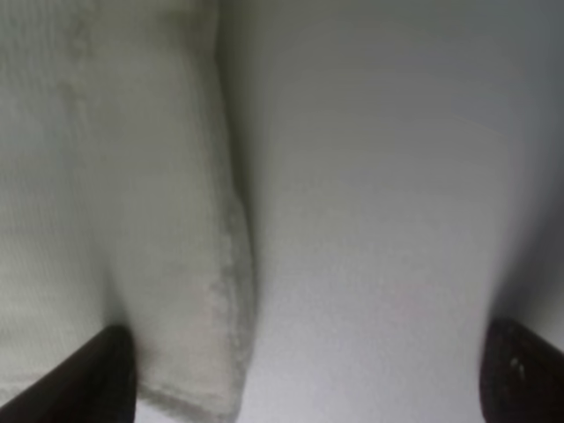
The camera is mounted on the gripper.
> is the cream-white towel seen at (115, 221) more right than the gripper fingers
Yes or no?
No.
> What's the z-distance of the cream-white towel seen at (115, 221) from the camera?
107 mm.
